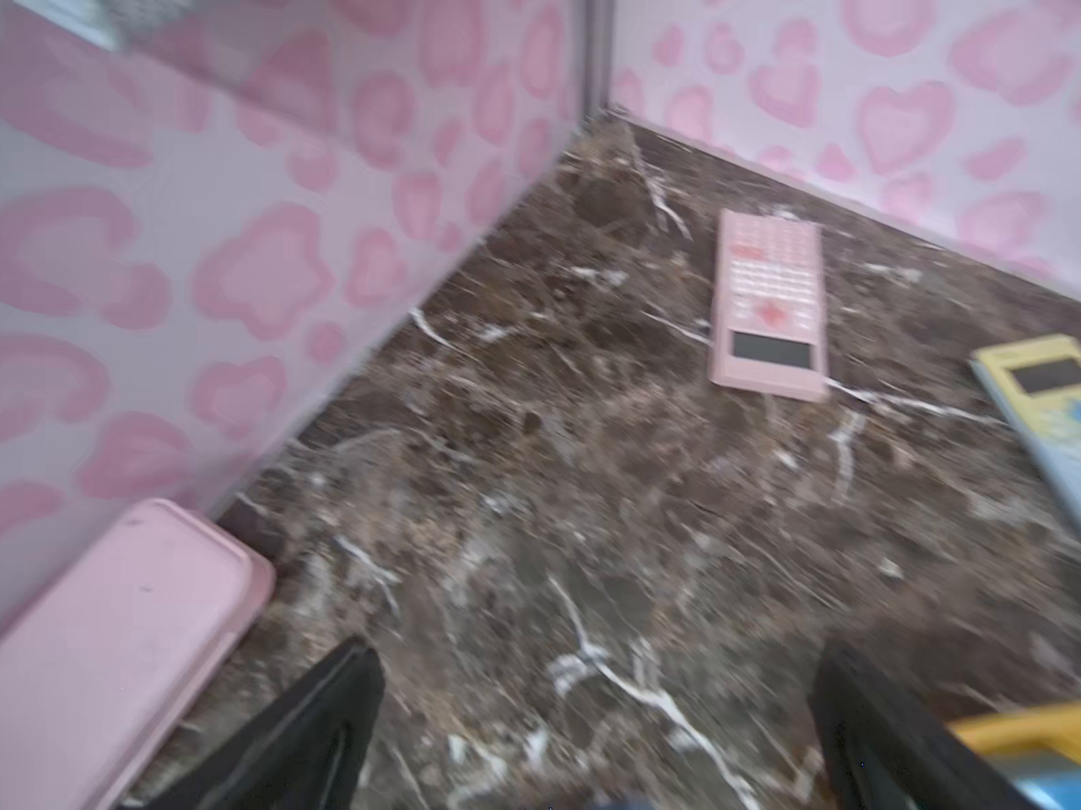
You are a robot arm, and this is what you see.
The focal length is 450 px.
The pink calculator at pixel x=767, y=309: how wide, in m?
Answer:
0.088 m.
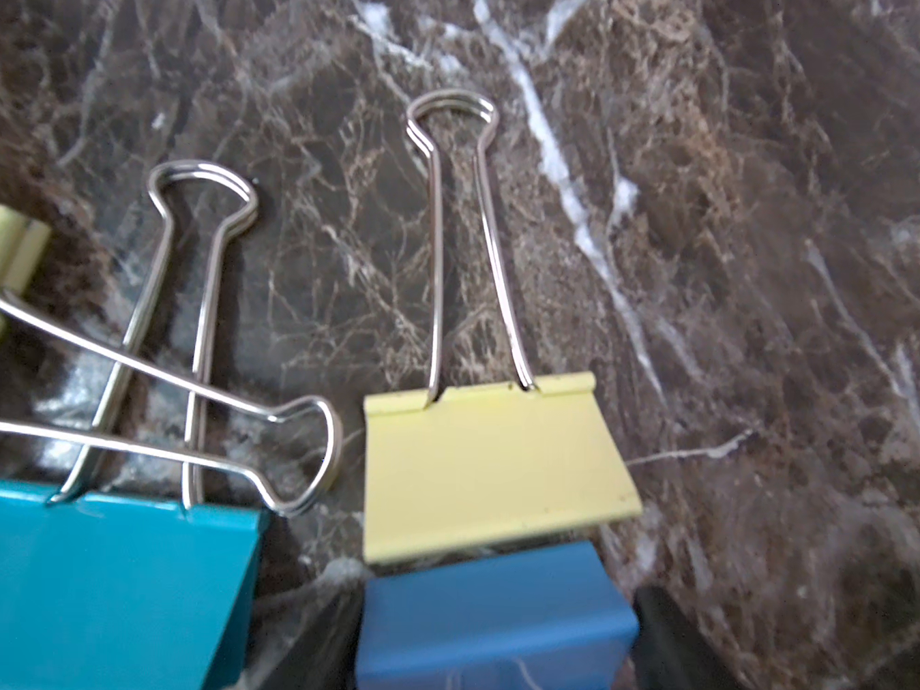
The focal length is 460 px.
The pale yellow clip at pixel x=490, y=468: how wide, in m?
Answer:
0.032 m.
